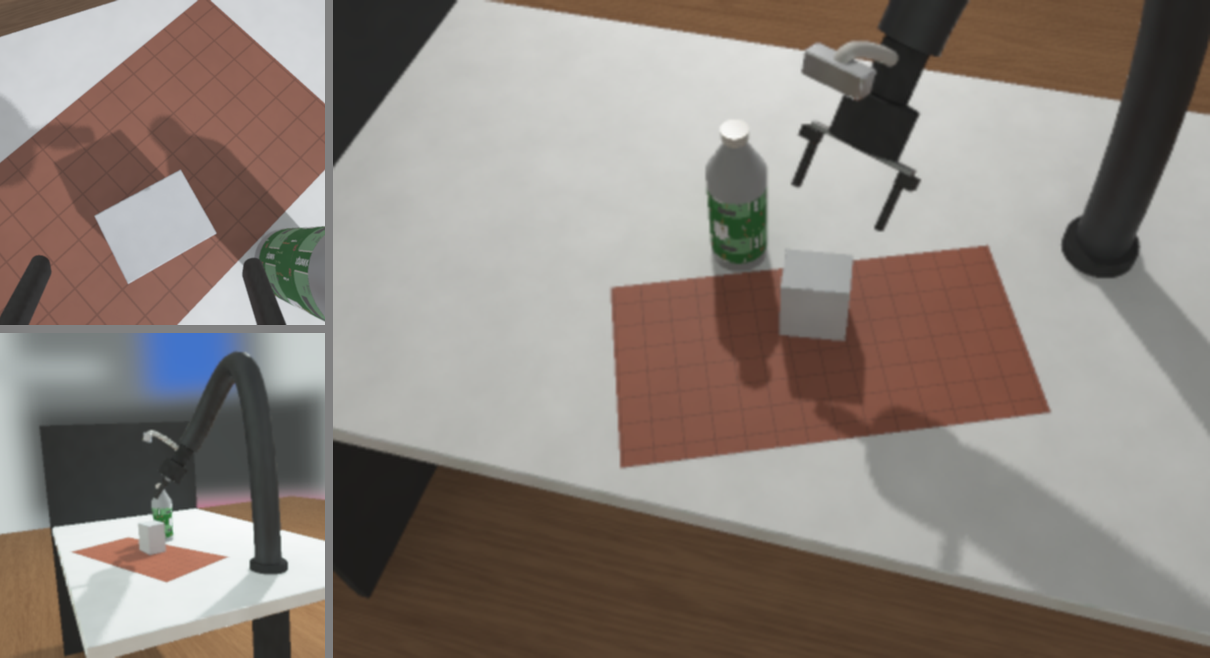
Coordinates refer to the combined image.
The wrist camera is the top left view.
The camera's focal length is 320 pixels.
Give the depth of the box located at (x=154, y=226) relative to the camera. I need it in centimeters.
~24.0 cm
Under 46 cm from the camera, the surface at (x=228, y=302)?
Yes
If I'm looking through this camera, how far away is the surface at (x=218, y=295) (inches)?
~12.3 in
